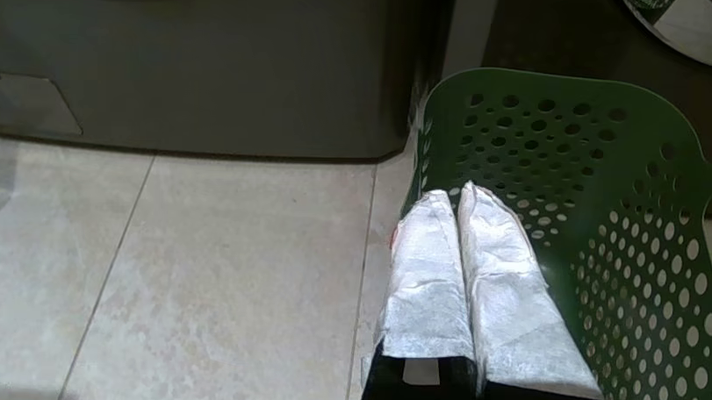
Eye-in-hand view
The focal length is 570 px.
**Am I right that the spot at (234, 146) is closer to the camera than the basket @ (635, 262), or not? Write 1 for yes and 0 for no.**
0

**In the actual world, the spot at (611, 303) is how far from the basket @ (635, 262)? Tell me briefly.**
Looks like 69 millimeters.

**Give me the direct distance from the spot at (375, 62) to the spot at (89, 302). Tell me briefly.**
About 473 millimeters.

